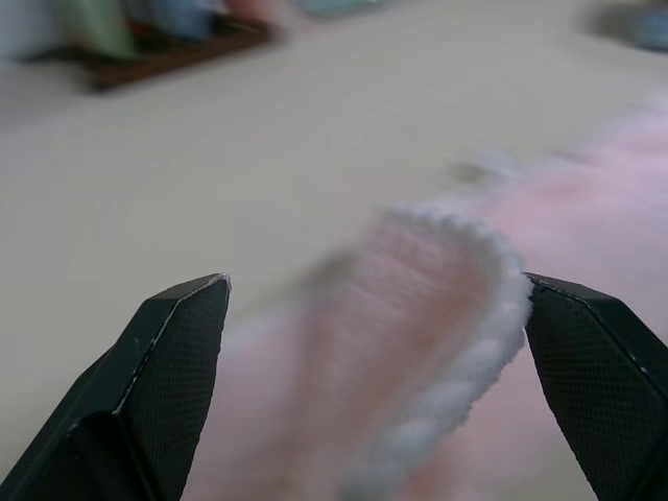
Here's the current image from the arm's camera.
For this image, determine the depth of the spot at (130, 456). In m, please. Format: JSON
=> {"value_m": 0.059}
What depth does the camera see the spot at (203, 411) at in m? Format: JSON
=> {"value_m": 0.084}
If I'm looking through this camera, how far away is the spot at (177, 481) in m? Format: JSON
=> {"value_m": 0.070}
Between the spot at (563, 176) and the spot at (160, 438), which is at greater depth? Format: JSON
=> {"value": "spot at (563, 176)"}
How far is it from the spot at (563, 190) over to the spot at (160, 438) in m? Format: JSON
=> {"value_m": 0.222}
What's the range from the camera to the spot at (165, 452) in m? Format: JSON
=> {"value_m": 0.066}
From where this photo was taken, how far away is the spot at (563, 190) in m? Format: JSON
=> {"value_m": 0.217}
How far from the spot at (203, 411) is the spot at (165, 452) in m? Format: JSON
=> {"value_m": 0.017}
